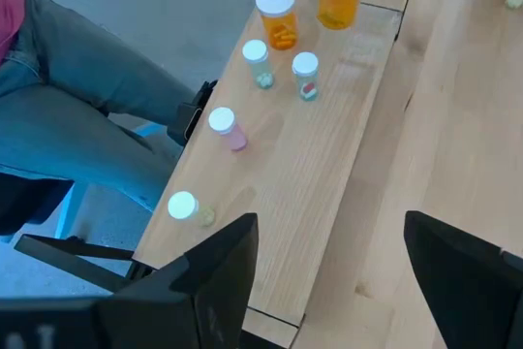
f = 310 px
**Is a rightward move in the image the correct choice for getting from the cap at (305, 59) to the small pink bottle at (222, 119)?**
no

**From the viewpoint of someone facing the lens, which side is the small pink bottle at (222, 119) on when compared to the cap at (305, 59), right or left?**
right

**Tearing strips off a print of this image starting at its top, which of the orange bottle at (342, 19) or the small pink bottle at (222, 119) is torn away first?**
the orange bottle

**Discarding the one that sits higher in the picture, which of the orange bottle at (342, 19) or the small pink bottle at (222, 119) is kept?**
the small pink bottle

